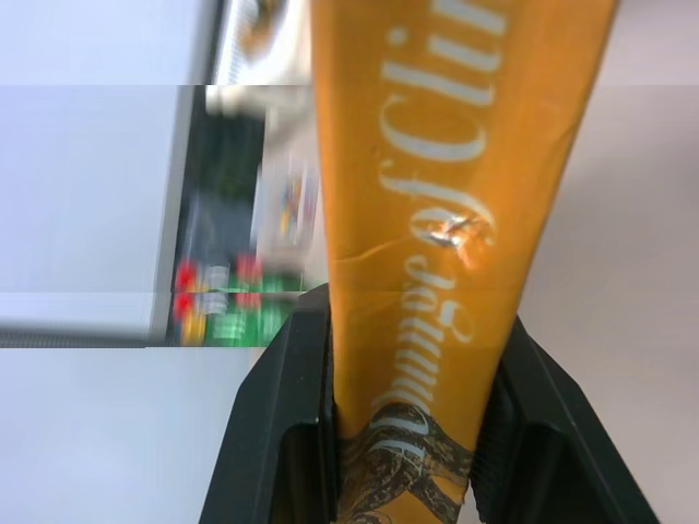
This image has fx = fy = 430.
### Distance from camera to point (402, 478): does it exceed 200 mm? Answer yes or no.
No

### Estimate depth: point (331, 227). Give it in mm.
It's 59 mm away.

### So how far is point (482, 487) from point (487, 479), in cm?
Approximately 0.3 cm.

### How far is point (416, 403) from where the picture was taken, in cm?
Somewhere near 6.2 cm.

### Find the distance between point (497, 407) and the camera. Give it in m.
It's roughly 0.061 m from the lens.

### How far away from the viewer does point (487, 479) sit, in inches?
It's roughly 2.5 in from the lens.

